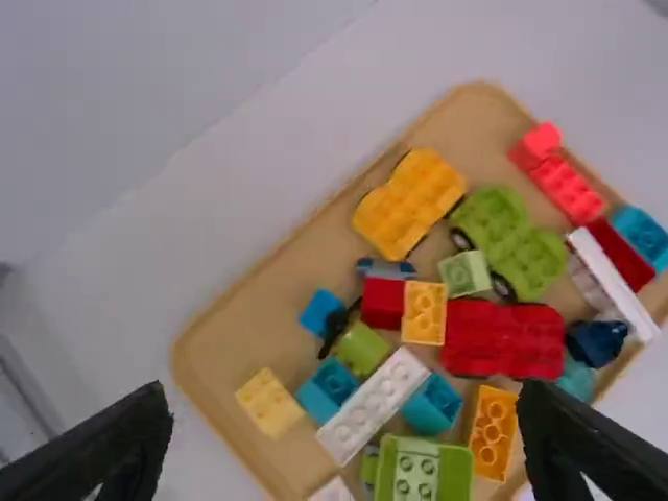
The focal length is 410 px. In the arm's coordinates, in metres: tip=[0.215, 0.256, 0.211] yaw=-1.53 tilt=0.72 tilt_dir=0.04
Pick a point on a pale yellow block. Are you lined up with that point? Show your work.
Pale yellow block: at (267, 404)
Spot straight below the gripper: (343, 375)
Gap right in the picture ~ -0.059 m
Gap up in the picture ~ -0.021 m
Picture right, in the arm's axes = (cos(yaw), sin(yaw)) = (cos(-1.53), sin(-1.53)) = (0.041, -0.999)
Picture up, in the arm's axes = (-sin(yaw), cos(yaw)) = (0.999, 0.041)
Move = gap right * picture right + gap up * picture up = -0.059 * (0.041, -0.999) + (-0.021) * (0.999, 0.041) = (-0.023, 0.058) m
Target = tip + move = (0.215, 0.256) + (-0.023, 0.058) = (0.192, 0.314) m
Distance to move = sqrt((-0.023)**2 + 0.058**2) = 0.062 m
Lined up (within 0.02 m)? 0.062 >= 0.02, so no
